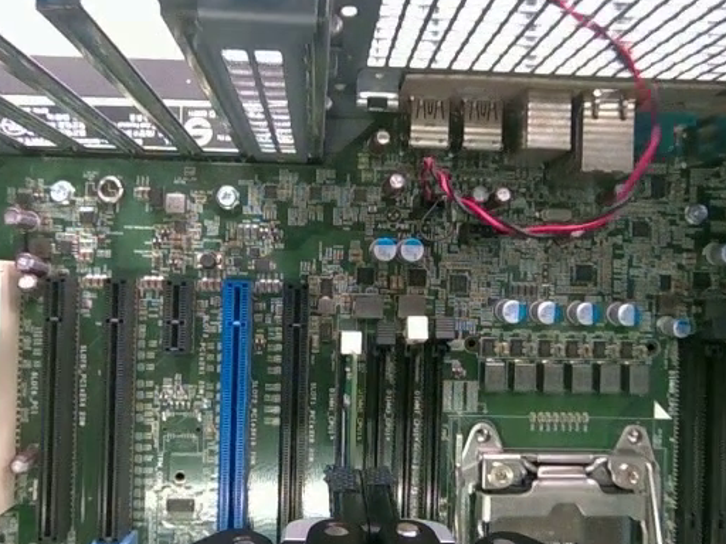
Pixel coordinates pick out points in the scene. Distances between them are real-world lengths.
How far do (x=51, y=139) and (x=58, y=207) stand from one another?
0.027 m

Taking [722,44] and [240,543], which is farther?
[722,44]

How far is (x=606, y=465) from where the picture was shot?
0.666 feet

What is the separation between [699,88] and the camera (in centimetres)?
17.7

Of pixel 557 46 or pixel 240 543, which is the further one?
pixel 557 46

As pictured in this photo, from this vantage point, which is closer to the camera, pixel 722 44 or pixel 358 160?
pixel 722 44

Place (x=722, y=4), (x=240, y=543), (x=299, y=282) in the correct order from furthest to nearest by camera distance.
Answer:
(x=299, y=282) → (x=722, y=4) → (x=240, y=543)

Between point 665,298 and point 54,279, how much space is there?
0.218m

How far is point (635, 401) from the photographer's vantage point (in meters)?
0.209

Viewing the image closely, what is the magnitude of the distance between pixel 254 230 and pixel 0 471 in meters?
0.118

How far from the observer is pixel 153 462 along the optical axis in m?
0.193

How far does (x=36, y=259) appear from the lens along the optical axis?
182mm

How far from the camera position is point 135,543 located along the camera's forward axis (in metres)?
0.190

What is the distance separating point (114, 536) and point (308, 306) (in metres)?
0.102

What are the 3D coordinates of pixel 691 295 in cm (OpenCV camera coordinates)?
(12.1, 0.9, 21.2)

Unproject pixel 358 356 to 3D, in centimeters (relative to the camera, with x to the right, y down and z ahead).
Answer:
(-0.2, 2.7, 17.9)

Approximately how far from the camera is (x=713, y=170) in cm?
21.5

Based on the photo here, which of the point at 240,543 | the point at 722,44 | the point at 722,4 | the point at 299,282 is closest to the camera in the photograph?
the point at 240,543

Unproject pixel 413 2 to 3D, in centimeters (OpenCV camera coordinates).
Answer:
(1.1, -6.1, 12.7)

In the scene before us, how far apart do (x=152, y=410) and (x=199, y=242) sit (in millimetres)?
62

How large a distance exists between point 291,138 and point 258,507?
12.8 cm

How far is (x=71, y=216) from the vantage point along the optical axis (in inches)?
7.59

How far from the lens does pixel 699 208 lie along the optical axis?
210 millimetres
